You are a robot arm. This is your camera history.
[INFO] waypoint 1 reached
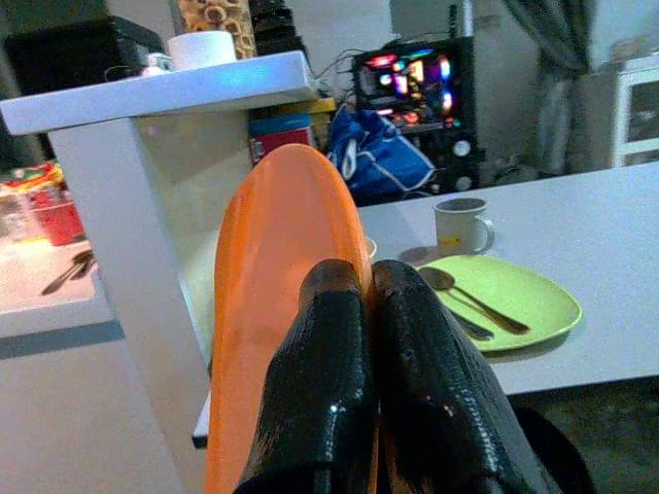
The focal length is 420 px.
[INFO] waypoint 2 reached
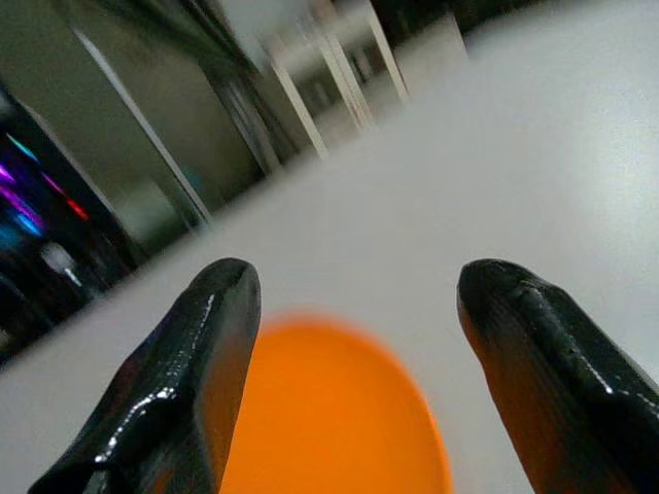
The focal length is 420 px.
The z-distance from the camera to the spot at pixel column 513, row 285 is 7.9 centimetres.
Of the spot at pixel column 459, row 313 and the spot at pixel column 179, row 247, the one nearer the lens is the spot at pixel column 459, row 313.
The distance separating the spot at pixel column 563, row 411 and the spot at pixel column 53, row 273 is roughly 103.1 centimetres.
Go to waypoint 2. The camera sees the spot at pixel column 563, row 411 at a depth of 6.2 centimetres.
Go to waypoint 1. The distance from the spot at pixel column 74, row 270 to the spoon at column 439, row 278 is 54.9 centimetres.
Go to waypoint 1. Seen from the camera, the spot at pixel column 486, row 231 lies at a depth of 63.6 centimetres.
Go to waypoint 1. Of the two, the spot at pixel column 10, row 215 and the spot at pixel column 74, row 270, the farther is the spot at pixel column 10, row 215.
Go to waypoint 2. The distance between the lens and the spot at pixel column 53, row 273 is 88.1 centimetres.
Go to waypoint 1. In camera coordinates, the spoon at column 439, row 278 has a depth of 57.7 centimetres.
